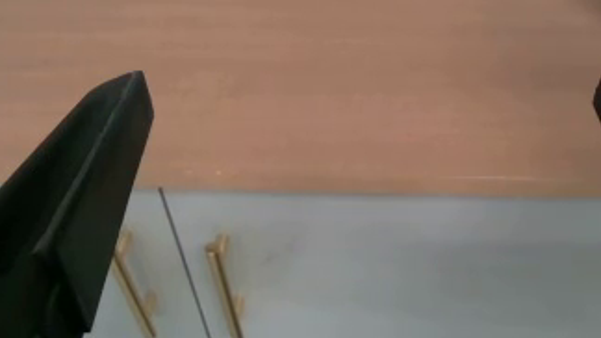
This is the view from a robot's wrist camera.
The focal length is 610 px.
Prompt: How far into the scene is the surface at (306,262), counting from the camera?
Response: About 49.8 cm

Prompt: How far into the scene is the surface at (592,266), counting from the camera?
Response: About 48.5 cm

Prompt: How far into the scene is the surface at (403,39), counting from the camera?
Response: About 50.7 cm

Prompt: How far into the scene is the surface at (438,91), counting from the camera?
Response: About 46.3 cm

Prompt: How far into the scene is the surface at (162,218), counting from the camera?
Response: About 45.2 cm

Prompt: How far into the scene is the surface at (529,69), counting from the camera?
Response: About 47.5 cm

